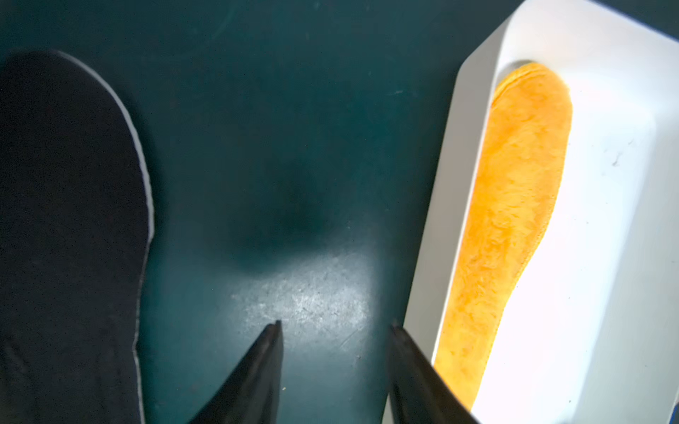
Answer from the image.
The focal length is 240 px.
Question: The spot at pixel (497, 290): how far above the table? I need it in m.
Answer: 0.015m

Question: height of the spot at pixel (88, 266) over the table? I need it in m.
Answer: 0.000m

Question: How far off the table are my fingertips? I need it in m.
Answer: 0.048m

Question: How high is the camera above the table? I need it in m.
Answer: 0.134m

